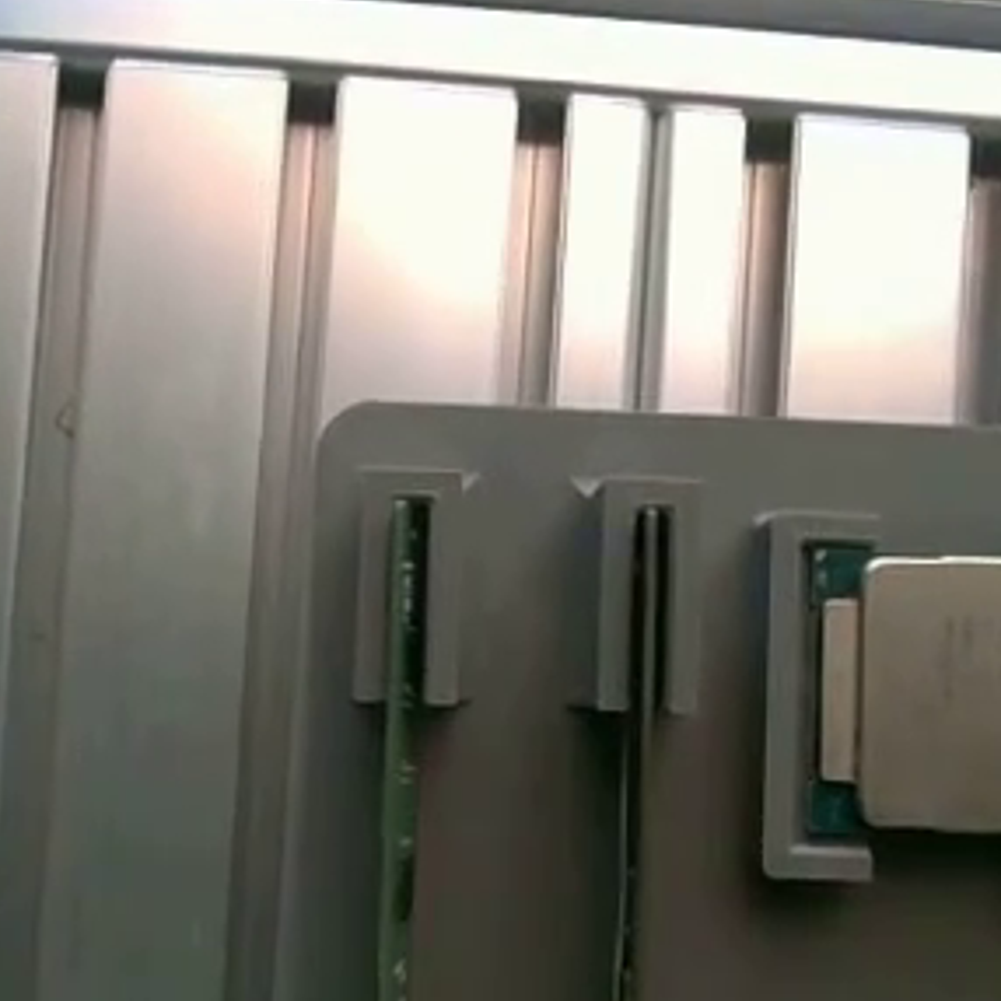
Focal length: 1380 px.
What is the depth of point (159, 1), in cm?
23.7
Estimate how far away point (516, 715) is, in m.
0.23
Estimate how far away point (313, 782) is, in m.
0.23
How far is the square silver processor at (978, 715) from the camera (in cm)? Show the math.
Actual size: about 4.2 cm
Opposite edges: (978, 561), (978, 831)
Apparent size = 831 - 561 = 270 px
Depth = focal length * actual size / apparent size = 1380 * 4.2 / 270 = 21.5 cm
